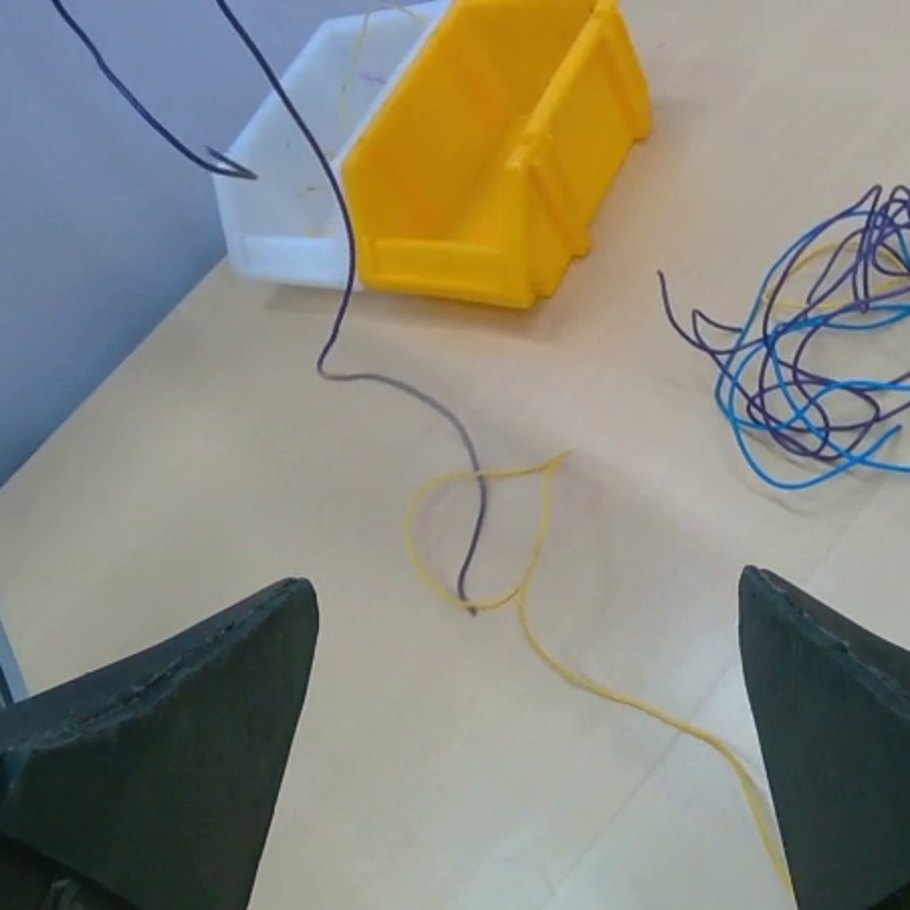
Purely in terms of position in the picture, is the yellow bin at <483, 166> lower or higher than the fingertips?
higher
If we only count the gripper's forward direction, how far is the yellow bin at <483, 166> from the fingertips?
39.4 cm
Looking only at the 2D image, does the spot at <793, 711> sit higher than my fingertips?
no
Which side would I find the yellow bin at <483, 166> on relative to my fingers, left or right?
left
